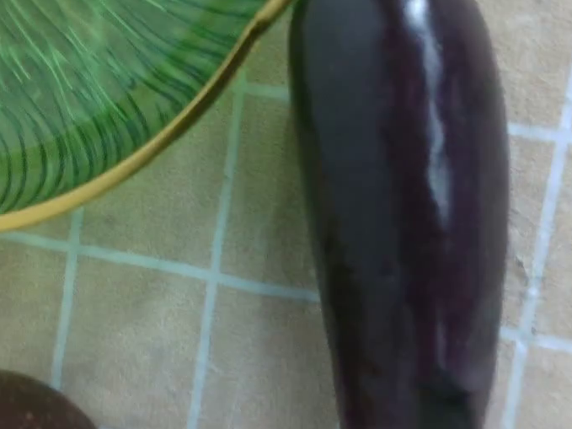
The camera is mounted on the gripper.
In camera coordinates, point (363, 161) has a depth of 6.0 in.
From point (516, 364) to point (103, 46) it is 5.1 in.
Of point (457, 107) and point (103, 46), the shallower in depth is point (457, 107).
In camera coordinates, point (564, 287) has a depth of 7.1 in.
